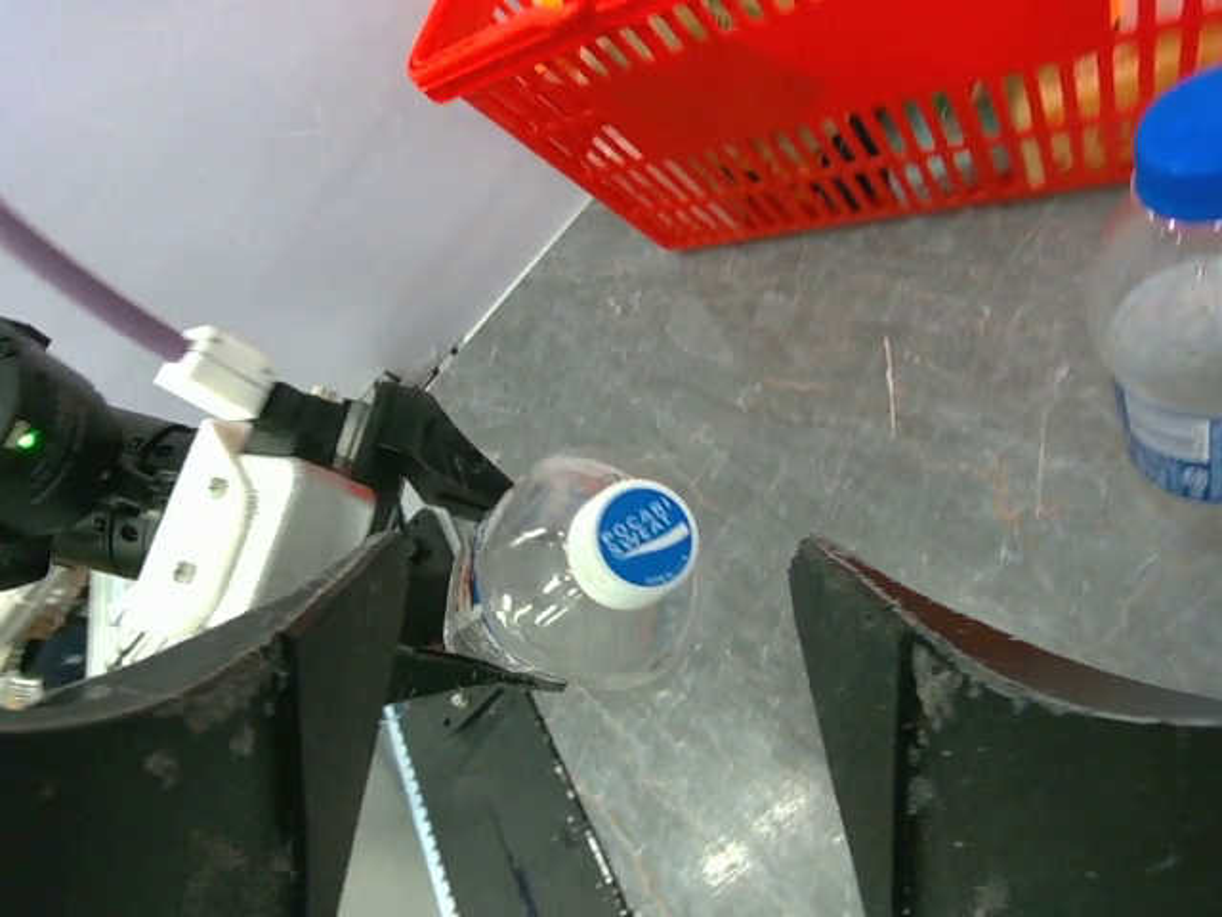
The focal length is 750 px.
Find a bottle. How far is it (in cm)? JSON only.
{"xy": [569, 583], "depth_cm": 20.0}
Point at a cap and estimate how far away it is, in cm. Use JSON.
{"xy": [1177, 180], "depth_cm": 16.4}
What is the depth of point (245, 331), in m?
0.72
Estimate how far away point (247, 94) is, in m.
0.60
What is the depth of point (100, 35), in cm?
53.9
